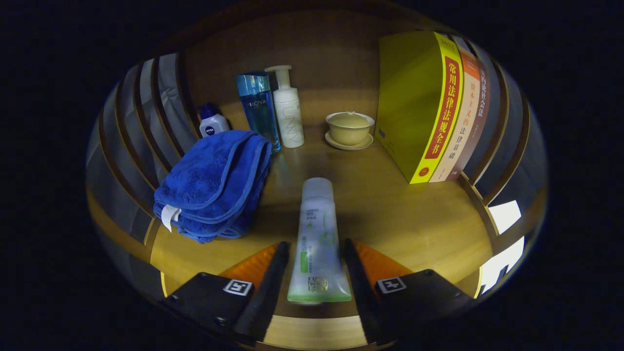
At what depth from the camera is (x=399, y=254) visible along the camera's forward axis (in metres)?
0.178

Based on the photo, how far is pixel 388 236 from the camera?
203 millimetres

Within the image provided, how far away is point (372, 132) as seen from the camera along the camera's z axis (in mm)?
416

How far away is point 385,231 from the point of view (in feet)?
0.685

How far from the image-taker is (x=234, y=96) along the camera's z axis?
32.3 centimetres

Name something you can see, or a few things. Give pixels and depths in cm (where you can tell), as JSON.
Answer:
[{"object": "dark cap", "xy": [206, 111], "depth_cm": 29.8}, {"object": "tall blue bottle", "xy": [258, 109]}, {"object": "white pump bottle", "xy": [287, 109]}, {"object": "folded blue towel", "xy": [214, 185]}, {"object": "saucer", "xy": [342, 146]}, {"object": "translucent tube", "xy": [318, 234]}]

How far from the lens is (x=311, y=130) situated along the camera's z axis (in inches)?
16.98

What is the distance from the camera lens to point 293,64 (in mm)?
269
